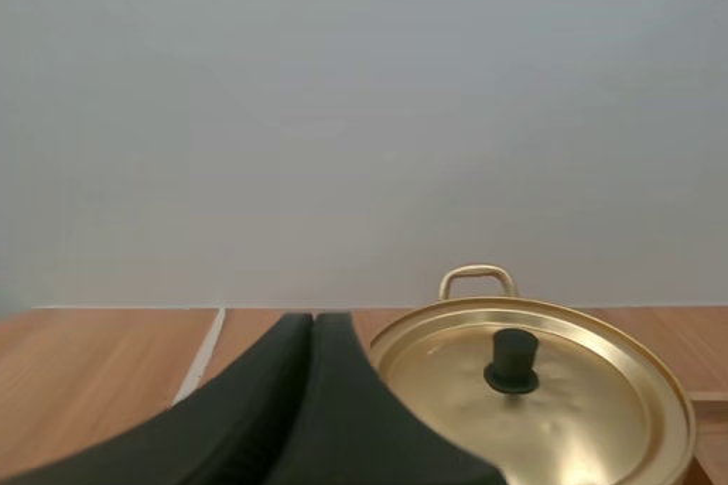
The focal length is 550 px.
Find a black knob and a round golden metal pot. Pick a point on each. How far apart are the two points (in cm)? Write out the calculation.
Black knob: pixel (509, 374), depth: about 27.7 cm
Round golden metal pot: pixel (591, 448), depth: about 24.6 cm
Offset in the image plane: about 3.9 cm
Depth offset = 27.7 - 24.6 = 3.1 cm
Straight-line distance = sqrt(offset in the image plane^2 + depth offset^2) = sqrt(3.9^2 + 3.1^2) = 5.0 cm
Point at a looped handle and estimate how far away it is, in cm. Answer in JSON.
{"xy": [475, 269], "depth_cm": 37.8}
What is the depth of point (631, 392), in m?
0.28
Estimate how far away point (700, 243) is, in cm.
48.1
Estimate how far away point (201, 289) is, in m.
0.51
